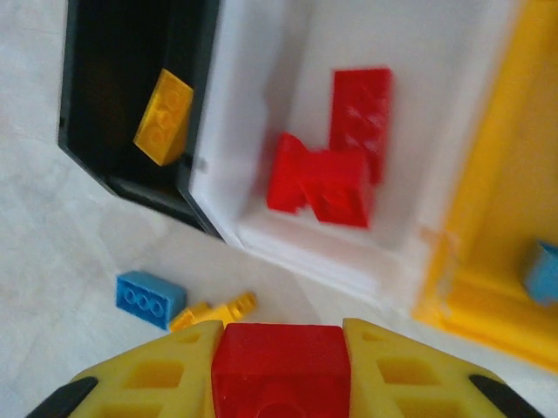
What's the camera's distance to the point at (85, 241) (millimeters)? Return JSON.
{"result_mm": 358}
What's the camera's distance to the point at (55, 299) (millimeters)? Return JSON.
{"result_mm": 396}
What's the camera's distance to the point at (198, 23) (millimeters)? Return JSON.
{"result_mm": 255}
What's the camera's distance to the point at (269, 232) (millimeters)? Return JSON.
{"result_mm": 211}
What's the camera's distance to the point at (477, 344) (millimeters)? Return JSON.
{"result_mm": 201}
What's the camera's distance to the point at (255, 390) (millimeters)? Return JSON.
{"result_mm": 69}
